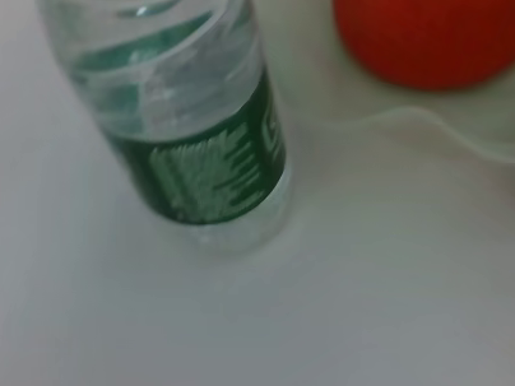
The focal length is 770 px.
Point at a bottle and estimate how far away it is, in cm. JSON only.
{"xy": [198, 124], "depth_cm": 23.3}
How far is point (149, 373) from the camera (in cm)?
28.2
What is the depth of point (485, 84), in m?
0.324
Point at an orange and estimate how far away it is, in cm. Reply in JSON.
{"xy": [437, 1], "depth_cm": 28.9}
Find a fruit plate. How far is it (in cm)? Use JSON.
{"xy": [510, 142], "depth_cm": 31.0}
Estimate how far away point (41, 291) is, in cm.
30.5
